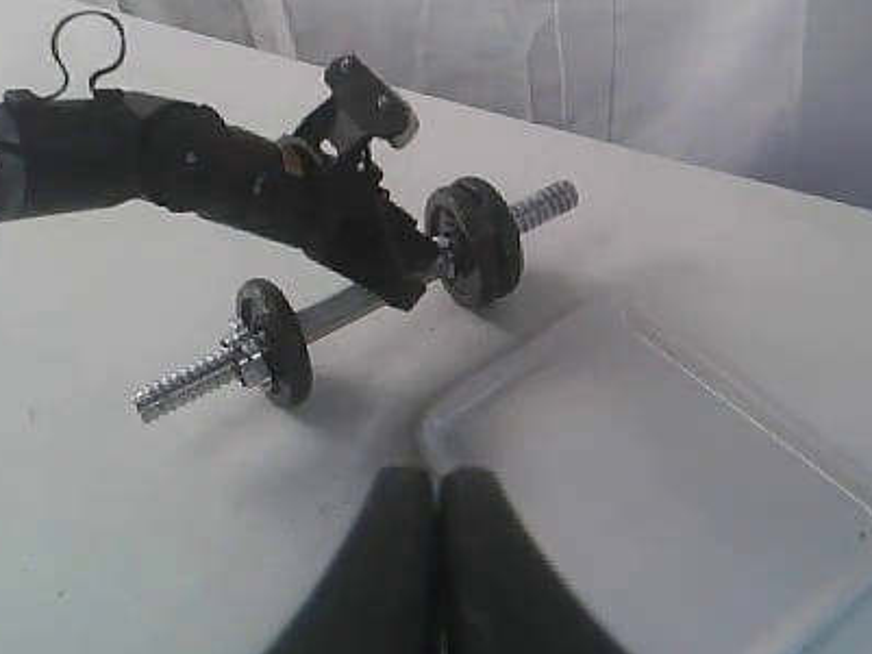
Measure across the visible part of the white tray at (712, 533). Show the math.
Actual size ≈ 26.6 cm
Edge pixels: (519, 348), (820, 630)
Size in the image = √((820 - 519)² + (630 - 348)²) = 412 px
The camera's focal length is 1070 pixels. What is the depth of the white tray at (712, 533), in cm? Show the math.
Distance from the camera = focal length × actual size / size in the image = 1070 × 26.6 / 412 = 69.1 cm
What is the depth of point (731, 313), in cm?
77.4
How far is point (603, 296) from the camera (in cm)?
79.9
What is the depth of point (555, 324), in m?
0.781
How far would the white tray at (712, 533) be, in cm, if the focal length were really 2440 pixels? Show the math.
Distance from the camera = focal length × actual size / size in the image = 2440 × 26.6 / 412 = 157.5 cm
